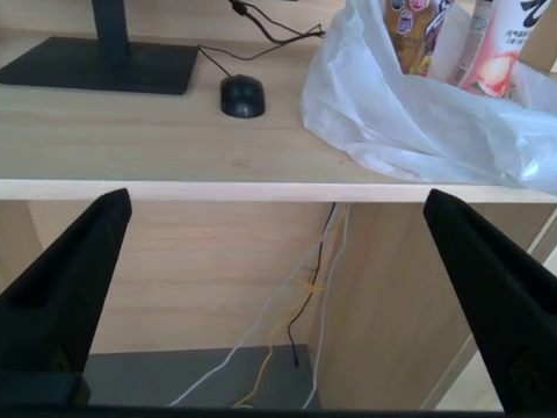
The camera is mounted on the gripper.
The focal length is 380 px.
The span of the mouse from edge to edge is 4.8 cm.
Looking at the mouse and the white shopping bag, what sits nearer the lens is the white shopping bag.
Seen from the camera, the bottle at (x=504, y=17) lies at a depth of 38.6 cm.
